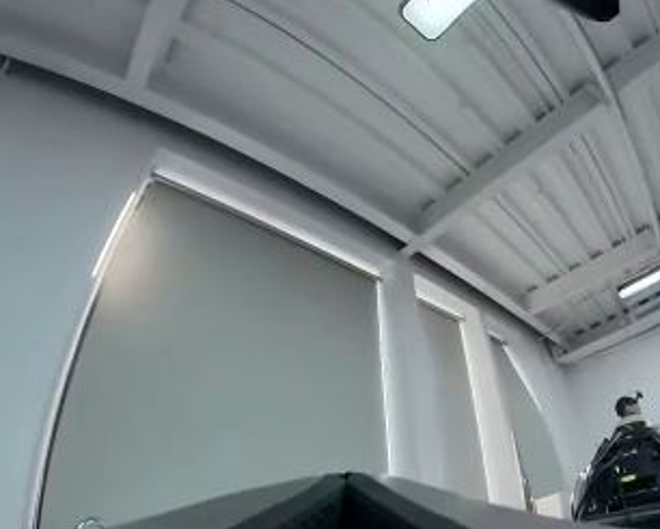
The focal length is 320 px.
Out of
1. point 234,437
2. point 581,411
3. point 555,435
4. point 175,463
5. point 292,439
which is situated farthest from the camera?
point 581,411

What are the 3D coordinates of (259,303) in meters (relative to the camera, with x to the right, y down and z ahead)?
(-0.359, 0.194, 1.635)

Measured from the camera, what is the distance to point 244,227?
187.2 centimetres

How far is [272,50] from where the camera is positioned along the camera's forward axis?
1558 mm

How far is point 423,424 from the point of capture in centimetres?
161.4

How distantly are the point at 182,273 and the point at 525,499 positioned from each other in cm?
263.6

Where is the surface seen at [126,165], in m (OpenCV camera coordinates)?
(-0.953, -0.493, 1.407)

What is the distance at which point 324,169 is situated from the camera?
2.055 m

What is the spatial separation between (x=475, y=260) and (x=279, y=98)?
2014 millimetres

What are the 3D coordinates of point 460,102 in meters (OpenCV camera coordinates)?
(0.734, -0.952, 1.751)

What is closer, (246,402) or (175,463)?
(175,463)

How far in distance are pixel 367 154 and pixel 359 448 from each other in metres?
1.708

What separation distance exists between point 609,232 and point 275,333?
9.682 feet

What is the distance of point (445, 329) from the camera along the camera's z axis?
2554 millimetres

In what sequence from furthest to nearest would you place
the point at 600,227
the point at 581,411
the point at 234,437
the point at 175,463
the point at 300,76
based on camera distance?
1. the point at 581,411
2. the point at 600,227
3. the point at 300,76
4. the point at 234,437
5. the point at 175,463

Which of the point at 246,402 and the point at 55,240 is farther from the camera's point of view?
the point at 246,402

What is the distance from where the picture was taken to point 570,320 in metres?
3.346

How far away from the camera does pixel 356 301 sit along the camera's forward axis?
6.863 feet

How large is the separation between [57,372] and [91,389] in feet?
0.668

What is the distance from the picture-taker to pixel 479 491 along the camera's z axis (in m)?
1.758

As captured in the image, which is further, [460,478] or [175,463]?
[460,478]

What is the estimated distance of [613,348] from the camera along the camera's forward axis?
3.110 meters

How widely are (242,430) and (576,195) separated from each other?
9.000ft
